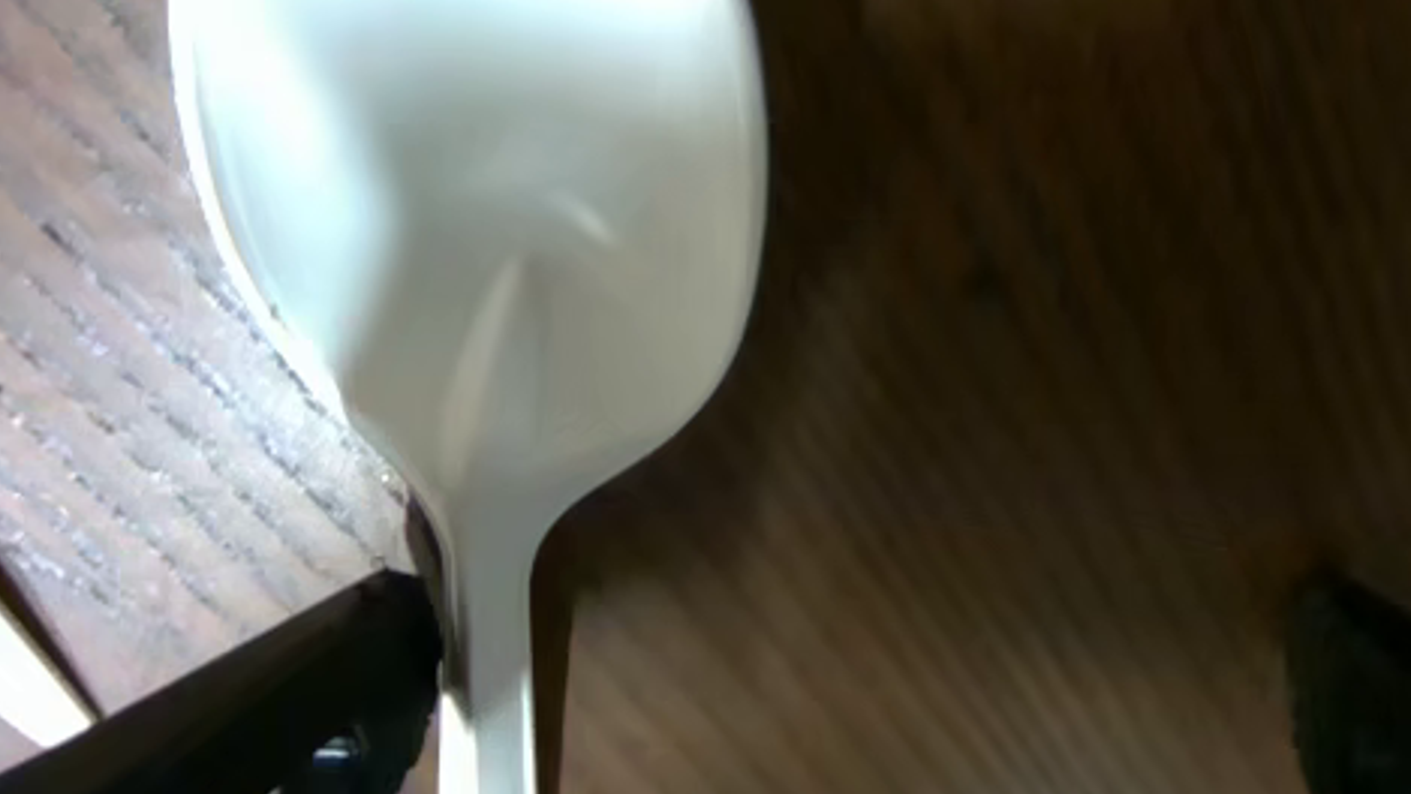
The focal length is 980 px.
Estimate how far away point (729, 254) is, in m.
0.074
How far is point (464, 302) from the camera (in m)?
0.077
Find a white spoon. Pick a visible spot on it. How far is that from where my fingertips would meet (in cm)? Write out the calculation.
Where the fingertips would meet: at (839, 626), depth ≈ 9.5 cm
White spoon: at (470, 79), depth ≈ 6.8 cm
Forward = object depth - fingertip depth = 6.8 - 9.5 = -2.7 cm
Right of the fingertips ≈ -2.6 cm
Down from the fingertips ≈ -4.8 cm
Total distance = sqrt(forward^2 + right^2 + down^2) = sqrt((-2.7)^2 + (-2.6)^2 + (-4.8)^2) = 6.1 cm
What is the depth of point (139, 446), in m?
0.089
